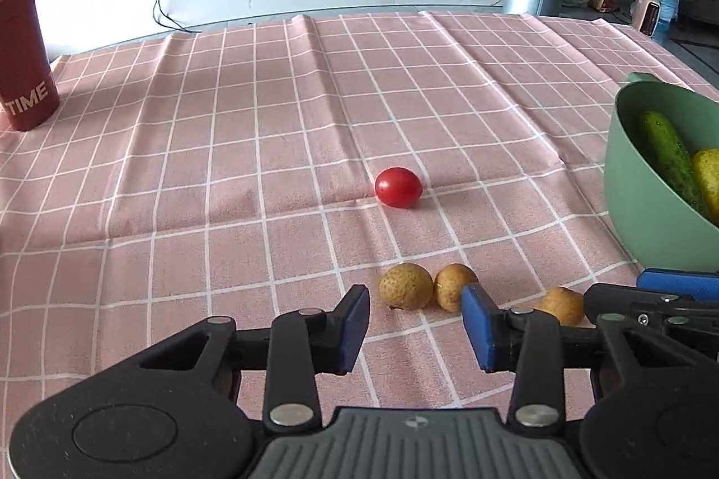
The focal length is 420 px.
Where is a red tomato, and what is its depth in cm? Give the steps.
Location: (398, 188)
Edges: (374, 187), (423, 187)
Apparent span = 423 - 374 = 49 px
True span ≈ 3.2 cm
Depth = focal length × true span / apparent span = 420 × 3.2 / 49 = 27.4 cm
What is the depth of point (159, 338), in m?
0.185
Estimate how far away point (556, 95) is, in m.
0.416
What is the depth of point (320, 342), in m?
0.097
